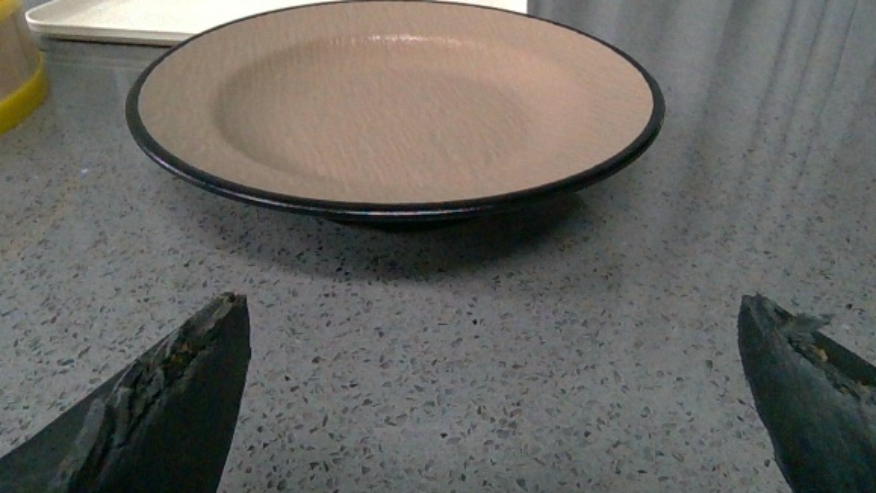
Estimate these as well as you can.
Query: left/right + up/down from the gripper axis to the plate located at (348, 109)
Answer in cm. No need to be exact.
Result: You'd move 5 centimeters left and 5 centimeters down.
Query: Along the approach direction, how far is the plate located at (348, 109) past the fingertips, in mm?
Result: Roughly 198 millimeters ahead of the tips.
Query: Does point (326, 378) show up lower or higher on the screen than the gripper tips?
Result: In the photo, point (326, 378) appears lower than the gripper tips.
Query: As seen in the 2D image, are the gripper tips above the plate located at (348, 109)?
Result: No.
